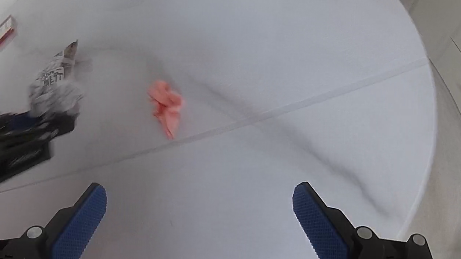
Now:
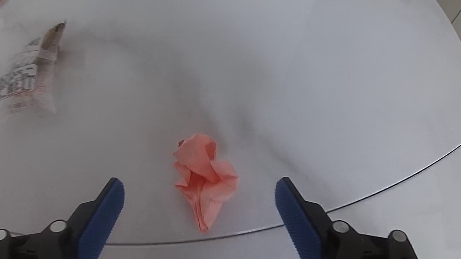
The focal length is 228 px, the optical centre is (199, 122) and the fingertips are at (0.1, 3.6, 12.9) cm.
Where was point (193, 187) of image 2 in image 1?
[161, 113]
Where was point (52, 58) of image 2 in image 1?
[72, 63]
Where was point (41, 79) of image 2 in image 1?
[67, 76]
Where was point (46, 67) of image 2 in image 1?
[69, 69]
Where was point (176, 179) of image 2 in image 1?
[152, 110]
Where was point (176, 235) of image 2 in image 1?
[153, 144]
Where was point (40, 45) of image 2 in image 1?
[63, 55]
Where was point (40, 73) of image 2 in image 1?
[65, 72]
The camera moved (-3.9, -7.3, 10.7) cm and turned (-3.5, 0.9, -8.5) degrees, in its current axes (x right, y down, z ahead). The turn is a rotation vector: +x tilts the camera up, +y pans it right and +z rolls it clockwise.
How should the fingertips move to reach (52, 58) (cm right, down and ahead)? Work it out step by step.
Match in image 1: (72, 63)
Lens distortion: too large to triangulate
Estimated depth ≈ 17.6 cm
Right of the camera ≈ -13.8 cm
Down from the camera ≈ -6.0 cm
From the fingertips = (right, down, depth) - fingertips = (-13.8, -6.0, 17.6) - (0.1, 3.6, 12.9) = (-13.9, -9.6, 4.7) cm
Is that point where the fingertips would close? no
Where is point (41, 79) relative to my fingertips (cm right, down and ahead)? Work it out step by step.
Match in image 1: (67, 76)
Lens distortion: too large to triangulate
Estimated depth ≈ 16.4 cm
Right of the camera ≈ -14.0 cm
Down from the camera ≈ -3.8 cm
From the fingertips = (right, down, depth) - fingertips = (-14.0, -3.8, 16.4) - (0.1, 3.6, 12.9) = (-14.1, -7.4, 3.5) cm
Is that point where the fingertips would close? no
